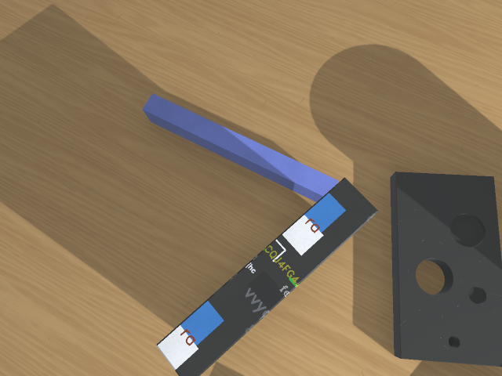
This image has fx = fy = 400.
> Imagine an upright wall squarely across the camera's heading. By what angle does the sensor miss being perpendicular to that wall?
16 degrees
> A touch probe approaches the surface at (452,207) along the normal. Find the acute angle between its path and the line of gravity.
0 degrees
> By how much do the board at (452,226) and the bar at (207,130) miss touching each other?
4.5 centimetres
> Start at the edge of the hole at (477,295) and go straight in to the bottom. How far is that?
0.4 centimetres
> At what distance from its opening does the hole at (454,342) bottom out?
1.0 centimetres
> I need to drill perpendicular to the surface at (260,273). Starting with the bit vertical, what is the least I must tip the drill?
0 degrees
